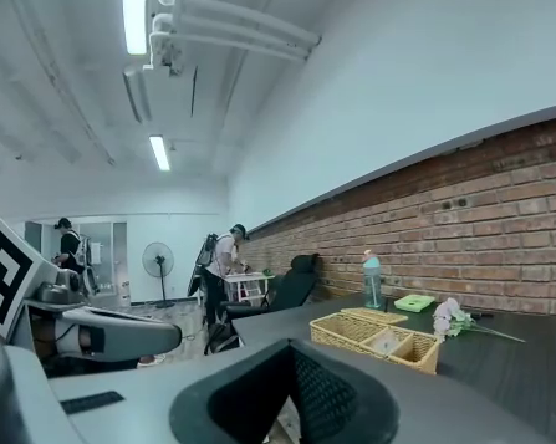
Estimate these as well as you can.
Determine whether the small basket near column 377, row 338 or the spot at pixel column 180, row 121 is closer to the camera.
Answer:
the small basket near column 377, row 338
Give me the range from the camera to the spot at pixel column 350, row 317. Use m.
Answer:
0.481 meters
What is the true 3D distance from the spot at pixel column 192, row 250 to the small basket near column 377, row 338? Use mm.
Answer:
4814 millimeters
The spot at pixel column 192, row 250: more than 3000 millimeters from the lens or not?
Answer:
yes
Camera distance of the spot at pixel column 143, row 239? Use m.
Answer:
4.106 meters
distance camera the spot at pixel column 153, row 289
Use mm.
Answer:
3996 millimeters
